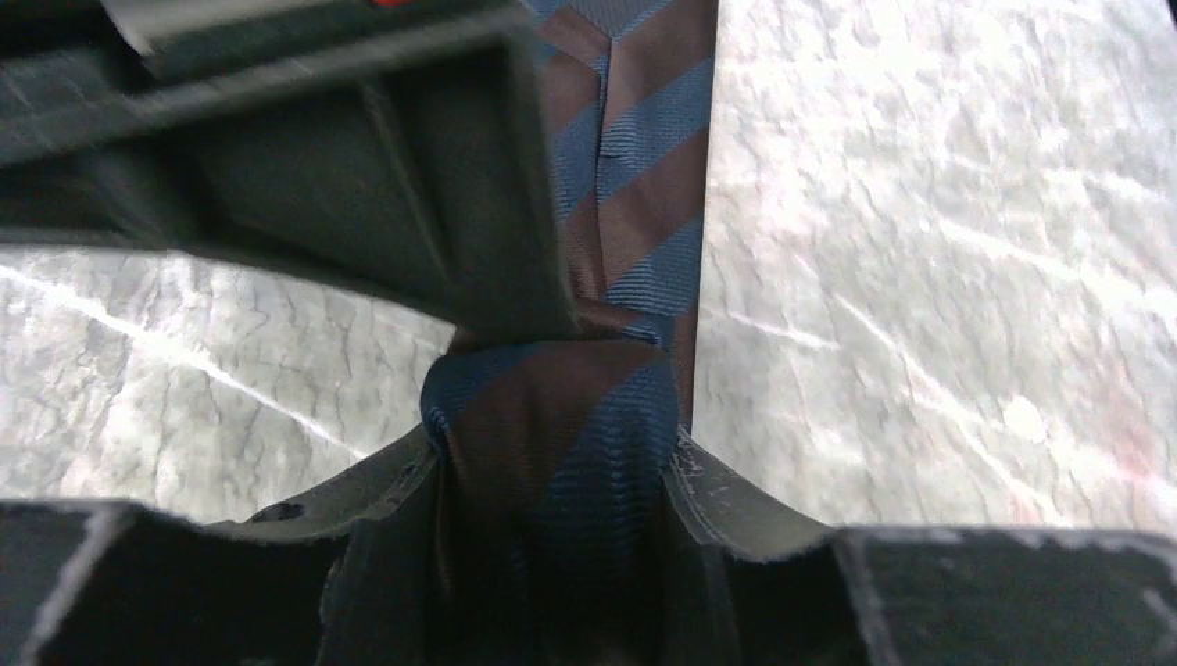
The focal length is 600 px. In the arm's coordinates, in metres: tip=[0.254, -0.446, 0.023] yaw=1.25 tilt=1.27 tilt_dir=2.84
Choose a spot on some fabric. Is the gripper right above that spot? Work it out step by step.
Fabric: pixel (553, 416)
Where the gripper would land: (562, 406)
Gap right in the picture ≈ 0.002 m
Gap up in the picture ≈ -0.012 m
Picture right, in the arm's axes = (cos(yaw), sin(yaw)) = (cos(1.25), sin(1.25)) = (0.315, 0.949)
Picture up, in the arm's axes = (-sin(yaw), cos(yaw)) = (-0.949, 0.315)
Move = gap right * picture right + gap up * picture up = 0.002 * (0.315, 0.949) + (-0.012) * (-0.949, 0.315) = (0.012, -0.002) m
Target = tip + move = (0.254, -0.446) + (0.012, -0.002) = (0.266, -0.448) m
Distance to move = sqrt(0.012^2 + (-0.002)^2) = 0.012 m
Lined up (within 0.02 m)? 0.012 < 0.02, so yes
